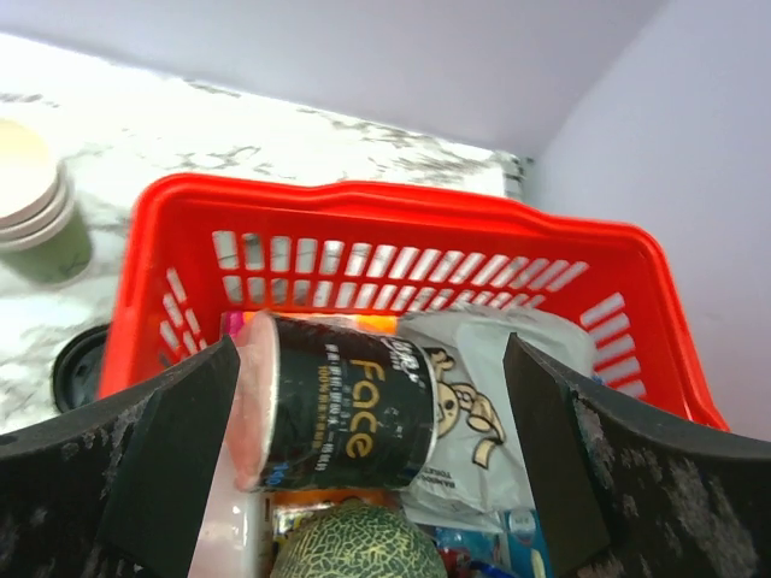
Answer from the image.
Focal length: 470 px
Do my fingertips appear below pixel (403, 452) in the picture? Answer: no
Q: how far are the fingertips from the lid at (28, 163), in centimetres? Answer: 31.9cm
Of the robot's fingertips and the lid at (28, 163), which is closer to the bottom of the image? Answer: the robot's fingertips
